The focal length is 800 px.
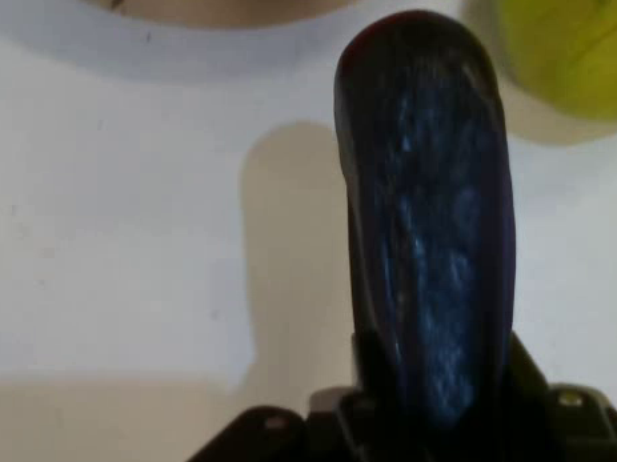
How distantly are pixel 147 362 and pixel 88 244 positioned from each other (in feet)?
0.155

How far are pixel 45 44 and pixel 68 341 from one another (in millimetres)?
109

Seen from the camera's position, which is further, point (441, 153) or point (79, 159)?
point (79, 159)

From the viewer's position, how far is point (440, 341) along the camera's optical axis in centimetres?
15.3

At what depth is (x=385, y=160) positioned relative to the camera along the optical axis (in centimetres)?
15.8

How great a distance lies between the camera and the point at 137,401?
10.98 inches

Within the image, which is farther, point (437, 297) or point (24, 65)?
point (24, 65)

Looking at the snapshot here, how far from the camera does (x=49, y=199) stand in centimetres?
28.8

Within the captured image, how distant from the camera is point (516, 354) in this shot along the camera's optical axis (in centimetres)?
16.4

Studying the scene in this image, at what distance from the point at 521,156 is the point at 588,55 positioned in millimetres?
52

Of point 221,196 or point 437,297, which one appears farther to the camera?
point 221,196

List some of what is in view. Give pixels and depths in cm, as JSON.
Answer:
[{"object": "eggplant", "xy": [433, 237], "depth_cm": 15.5}, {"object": "pear", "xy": [609, 16], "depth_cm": 24.9}]

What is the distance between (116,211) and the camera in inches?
11.37

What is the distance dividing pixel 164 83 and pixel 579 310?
172mm

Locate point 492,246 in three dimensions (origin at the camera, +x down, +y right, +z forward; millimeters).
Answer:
(3, 36, 157)

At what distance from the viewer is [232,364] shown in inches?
11.14

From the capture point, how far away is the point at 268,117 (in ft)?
0.977

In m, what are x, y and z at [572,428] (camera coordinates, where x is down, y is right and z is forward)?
(0.031, 0.041, 0.128)
